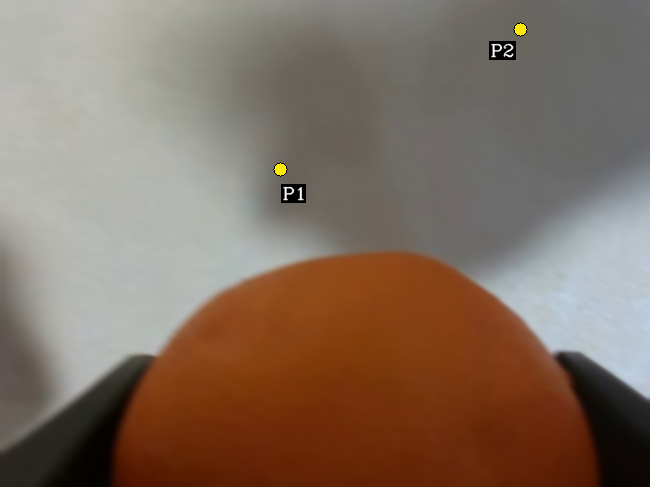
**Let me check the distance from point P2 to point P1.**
Best guess: 2.7 inches.

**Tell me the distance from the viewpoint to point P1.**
Maybe 6.3 inches.

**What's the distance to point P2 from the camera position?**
5.8 inches from the camera.

